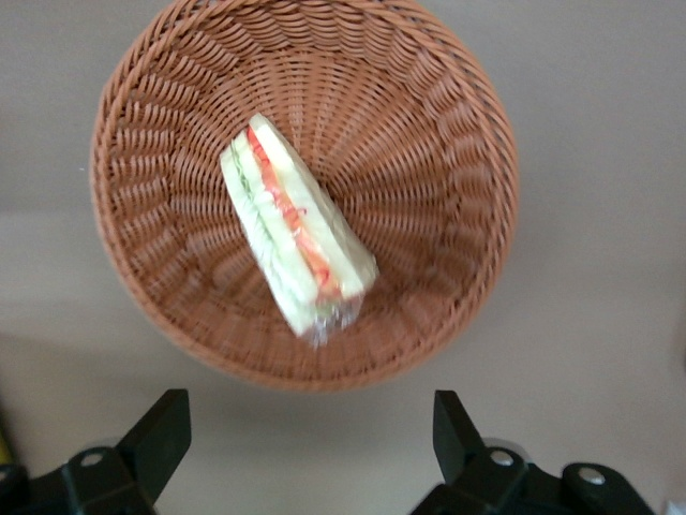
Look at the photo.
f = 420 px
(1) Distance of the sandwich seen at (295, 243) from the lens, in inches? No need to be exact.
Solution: 10 inches
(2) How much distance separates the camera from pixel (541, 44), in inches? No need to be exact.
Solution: 12 inches
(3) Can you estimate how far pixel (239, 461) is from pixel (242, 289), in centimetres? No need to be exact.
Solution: 21 centimetres
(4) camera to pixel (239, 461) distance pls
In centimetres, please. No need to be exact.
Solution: 44 centimetres
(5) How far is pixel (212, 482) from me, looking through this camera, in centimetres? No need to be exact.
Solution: 45 centimetres
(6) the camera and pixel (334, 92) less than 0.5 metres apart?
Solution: Yes
